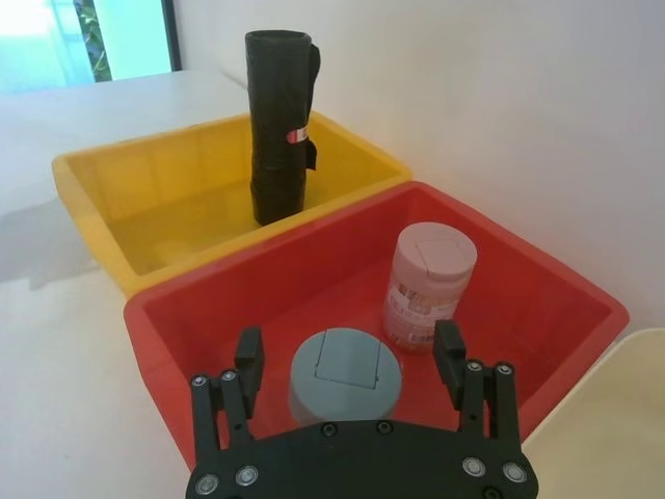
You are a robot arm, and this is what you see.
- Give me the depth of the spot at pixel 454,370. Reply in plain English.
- In camera coordinates, the spot at pixel 454,370 has a depth of 15.3cm.
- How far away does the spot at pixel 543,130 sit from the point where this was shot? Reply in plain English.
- Looking through the camera, the spot at pixel 543,130 is about 30.1cm away.
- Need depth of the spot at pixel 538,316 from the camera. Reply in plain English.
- In this image, the depth of the spot at pixel 538,316 is roughly 27.7cm.
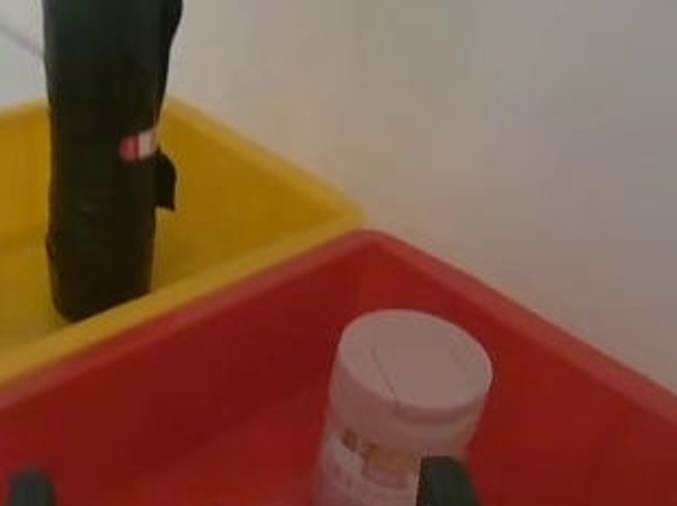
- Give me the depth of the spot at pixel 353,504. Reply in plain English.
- In camera coordinates, the spot at pixel 353,504 has a depth of 28.9cm.
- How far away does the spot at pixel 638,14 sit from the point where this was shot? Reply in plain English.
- Looking through the camera, the spot at pixel 638,14 is about 33.4cm away.
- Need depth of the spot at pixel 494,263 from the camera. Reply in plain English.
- In this image, the depth of the spot at pixel 494,263 is roughly 42.0cm.
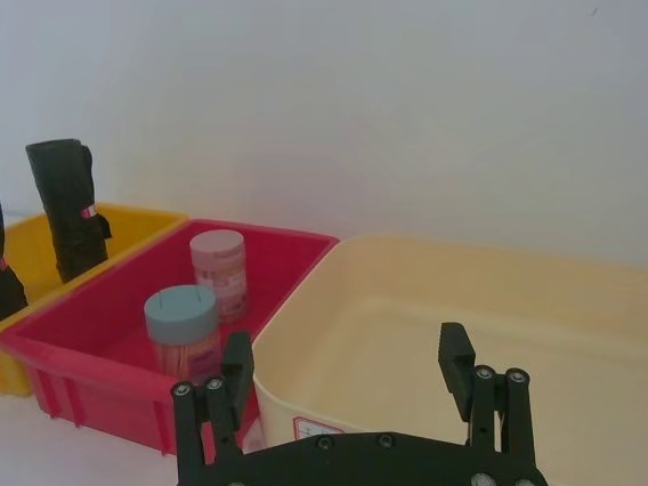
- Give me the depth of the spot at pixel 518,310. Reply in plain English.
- In camera coordinates, the spot at pixel 518,310 has a depth of 41.3cm.
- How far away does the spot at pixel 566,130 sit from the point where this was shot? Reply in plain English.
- Looking through the camera, the spot at pixel 566,130 is about 38.1cm away.
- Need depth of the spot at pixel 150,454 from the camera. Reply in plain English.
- In this image, the depth of the spot at pixel 150,454 is roughly 30.4cm.
